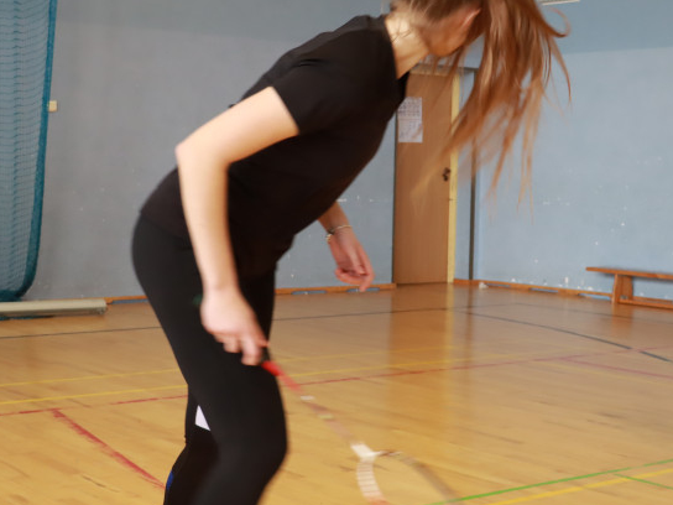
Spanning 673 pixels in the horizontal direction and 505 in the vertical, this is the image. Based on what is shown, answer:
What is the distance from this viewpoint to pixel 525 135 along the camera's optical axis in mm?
2134

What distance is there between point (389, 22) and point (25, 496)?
2.54 m

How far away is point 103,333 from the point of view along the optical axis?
8.09 m

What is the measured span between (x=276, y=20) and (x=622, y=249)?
4.27 m

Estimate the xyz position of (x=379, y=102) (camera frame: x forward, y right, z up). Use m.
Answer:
(1.89, 0.07, 0.26)

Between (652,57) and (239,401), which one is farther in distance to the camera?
(652,57)

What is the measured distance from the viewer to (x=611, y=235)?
1146cm

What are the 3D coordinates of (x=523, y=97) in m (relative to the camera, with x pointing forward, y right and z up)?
(2.06, 0.35, 0.29)

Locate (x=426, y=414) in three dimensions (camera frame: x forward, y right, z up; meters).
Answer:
(5.39, 0.44, -0.80)

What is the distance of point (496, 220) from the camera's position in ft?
41.2

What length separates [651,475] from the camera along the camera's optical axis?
436cm

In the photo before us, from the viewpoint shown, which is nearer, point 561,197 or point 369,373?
point 369,373

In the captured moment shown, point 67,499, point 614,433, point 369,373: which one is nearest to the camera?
point 67,499

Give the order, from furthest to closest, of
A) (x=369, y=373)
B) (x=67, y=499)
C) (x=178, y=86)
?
(x=178, y=86), (x=369, y=373), (x=67, y=499)

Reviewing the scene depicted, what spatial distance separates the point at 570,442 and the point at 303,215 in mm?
3180

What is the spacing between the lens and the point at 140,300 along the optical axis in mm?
10248

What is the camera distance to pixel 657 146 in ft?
36.2

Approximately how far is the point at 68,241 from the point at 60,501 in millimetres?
6185

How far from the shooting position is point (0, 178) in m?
9.09

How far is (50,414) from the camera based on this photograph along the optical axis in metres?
5.18

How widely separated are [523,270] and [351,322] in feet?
13.0

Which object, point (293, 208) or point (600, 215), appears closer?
point (293, 208)

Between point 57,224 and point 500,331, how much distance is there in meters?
3.97
